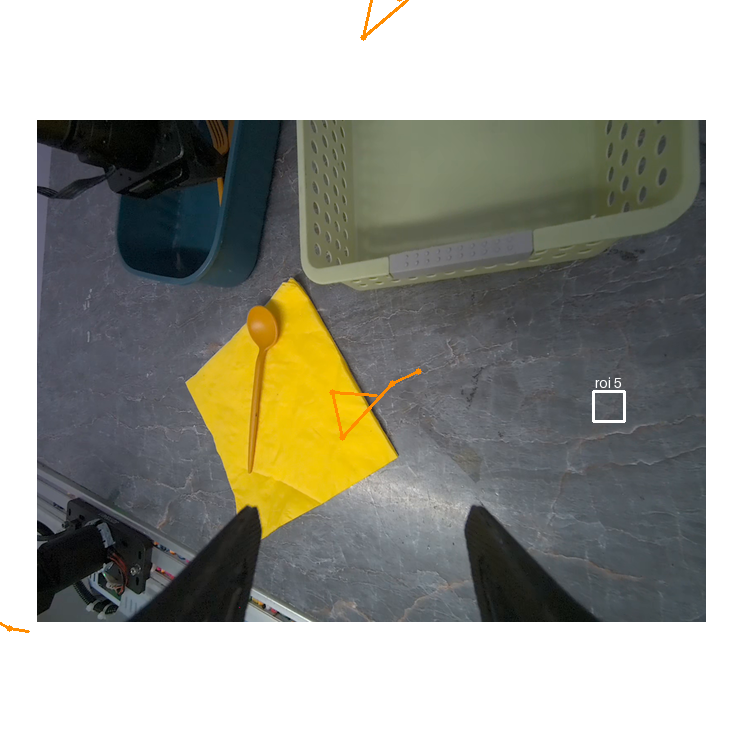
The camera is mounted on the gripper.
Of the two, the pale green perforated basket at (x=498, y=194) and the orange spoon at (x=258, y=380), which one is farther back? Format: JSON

{"estimate": "orange spoon"}

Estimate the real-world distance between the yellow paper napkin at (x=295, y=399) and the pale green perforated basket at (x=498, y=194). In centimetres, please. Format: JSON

{"estimate_cm": 25.4}

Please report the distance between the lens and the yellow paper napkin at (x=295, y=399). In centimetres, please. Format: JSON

{"estimate_cm": 29.6}

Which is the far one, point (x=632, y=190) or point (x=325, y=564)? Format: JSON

{"estimate": "point (x=325, y=564)"}

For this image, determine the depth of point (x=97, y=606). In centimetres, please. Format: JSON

{"estimate_cm": 42.3}

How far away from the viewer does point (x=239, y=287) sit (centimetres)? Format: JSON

{"estimate_cm": 32.5}

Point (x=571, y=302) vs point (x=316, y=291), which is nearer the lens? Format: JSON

{"estimate": "point (x=571, y=302)"}

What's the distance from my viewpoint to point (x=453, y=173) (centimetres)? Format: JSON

{"estimate_cm": 23.7}

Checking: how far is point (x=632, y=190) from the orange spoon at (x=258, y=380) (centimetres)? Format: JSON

{"estimate_cm": 33.1}

